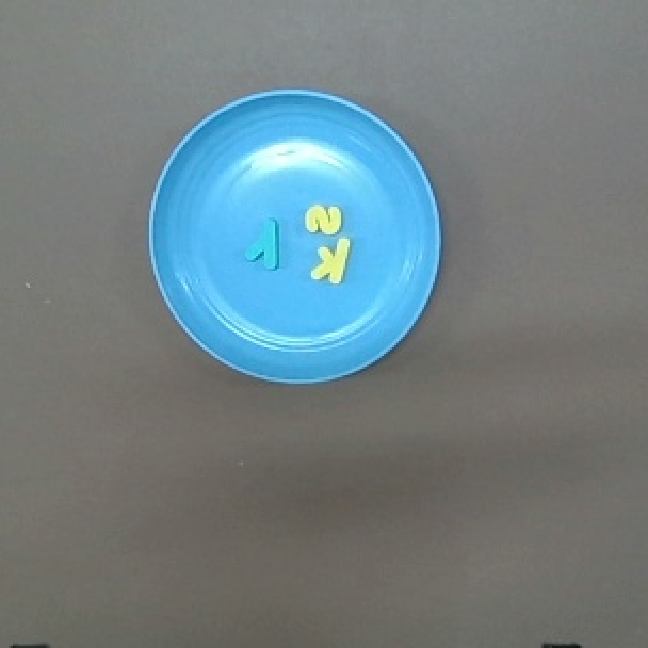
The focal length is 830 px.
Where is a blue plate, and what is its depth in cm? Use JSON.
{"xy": [295, 218], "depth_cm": 57.3}
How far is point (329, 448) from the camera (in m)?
0.62
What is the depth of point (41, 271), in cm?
59.7
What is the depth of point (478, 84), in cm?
55.4
